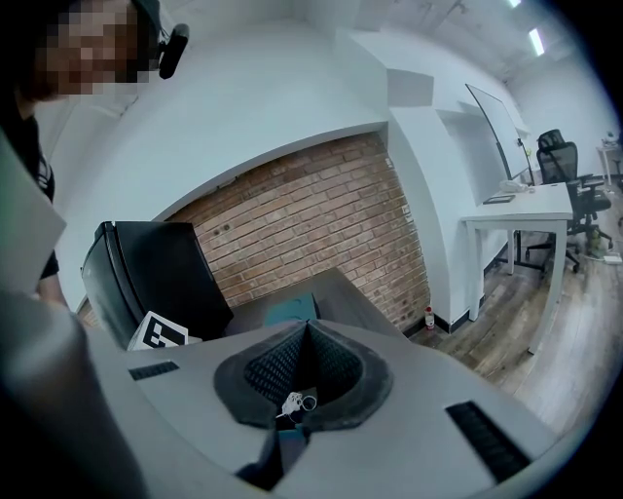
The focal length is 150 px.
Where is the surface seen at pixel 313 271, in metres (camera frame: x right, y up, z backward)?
(0.016, -0.141, -0.813)

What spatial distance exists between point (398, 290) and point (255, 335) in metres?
1.022

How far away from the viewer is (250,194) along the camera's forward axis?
0.759 m

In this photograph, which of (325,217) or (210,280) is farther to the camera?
(325,217)

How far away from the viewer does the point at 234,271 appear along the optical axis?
78.5 centimetres

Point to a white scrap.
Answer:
(296, 402)

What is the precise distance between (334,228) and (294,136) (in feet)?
1.691

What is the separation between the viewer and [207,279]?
0.530 m

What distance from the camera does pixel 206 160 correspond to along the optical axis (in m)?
0.593

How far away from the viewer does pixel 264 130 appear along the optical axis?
602mm

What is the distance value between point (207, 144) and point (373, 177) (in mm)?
944

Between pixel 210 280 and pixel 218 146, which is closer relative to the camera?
pixel 210 280

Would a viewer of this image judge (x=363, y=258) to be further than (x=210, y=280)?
Yes

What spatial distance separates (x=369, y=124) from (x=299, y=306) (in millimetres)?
943

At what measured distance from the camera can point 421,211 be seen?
738 millimetres

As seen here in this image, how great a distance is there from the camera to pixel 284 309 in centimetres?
40.6

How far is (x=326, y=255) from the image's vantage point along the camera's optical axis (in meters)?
0.811

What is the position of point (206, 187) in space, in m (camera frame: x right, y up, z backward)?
(-0.548, 0.308, -0.649)
